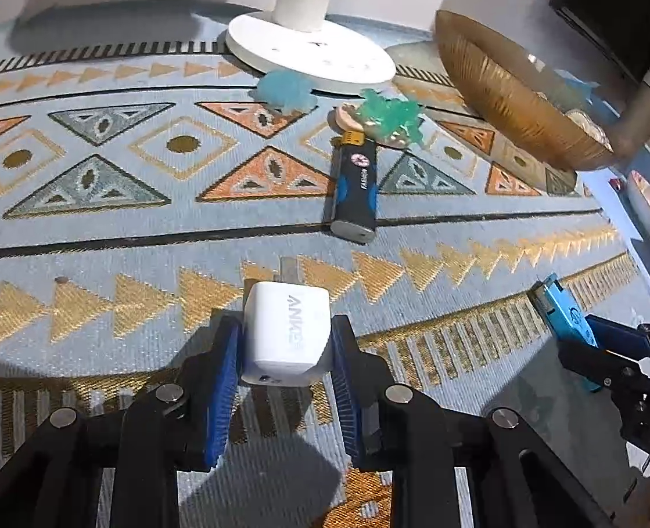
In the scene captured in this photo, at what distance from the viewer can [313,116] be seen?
22.8 centimetres

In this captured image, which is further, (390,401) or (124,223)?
(124,223)

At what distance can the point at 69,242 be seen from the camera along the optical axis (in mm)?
124

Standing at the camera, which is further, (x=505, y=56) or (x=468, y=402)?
(x=505, y=56)

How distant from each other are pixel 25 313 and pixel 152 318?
0.05 meters

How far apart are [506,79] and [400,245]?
0.18 m

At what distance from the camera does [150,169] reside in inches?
6.31

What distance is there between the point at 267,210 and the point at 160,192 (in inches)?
2.07

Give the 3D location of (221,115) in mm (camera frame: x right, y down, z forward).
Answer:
(-63, -91, 200)

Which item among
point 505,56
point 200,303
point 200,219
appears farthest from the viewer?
point 505,56

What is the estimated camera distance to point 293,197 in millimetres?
179

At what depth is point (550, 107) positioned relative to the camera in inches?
8.83

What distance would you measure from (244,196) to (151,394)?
11.6cm

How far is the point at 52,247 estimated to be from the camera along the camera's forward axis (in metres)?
0.12

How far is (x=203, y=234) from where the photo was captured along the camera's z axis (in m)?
0.15

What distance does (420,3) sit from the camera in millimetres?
356

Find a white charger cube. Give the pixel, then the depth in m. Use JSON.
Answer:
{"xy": [286, 335], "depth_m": 0.108}

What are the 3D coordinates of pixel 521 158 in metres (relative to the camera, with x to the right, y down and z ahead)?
(0.200, -0.100, 0.308)
